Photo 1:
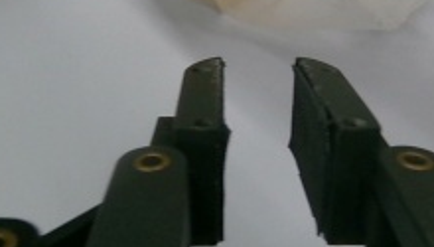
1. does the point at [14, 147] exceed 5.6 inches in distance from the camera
yes
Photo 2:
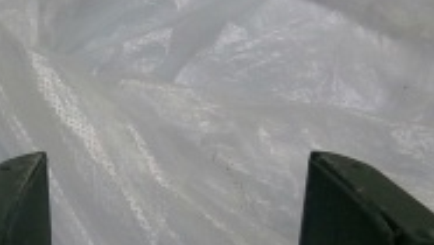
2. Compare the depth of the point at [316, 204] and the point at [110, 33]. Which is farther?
the point at [110, 33]
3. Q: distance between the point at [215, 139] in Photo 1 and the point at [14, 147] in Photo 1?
9.3 inches
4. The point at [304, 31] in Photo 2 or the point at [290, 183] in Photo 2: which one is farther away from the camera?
the point at [304, 31] in Photo 2
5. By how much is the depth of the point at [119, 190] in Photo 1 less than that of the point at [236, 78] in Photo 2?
5.1 inches
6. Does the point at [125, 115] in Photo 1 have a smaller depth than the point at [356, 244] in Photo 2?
no
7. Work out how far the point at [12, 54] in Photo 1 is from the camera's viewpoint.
12.0 inches
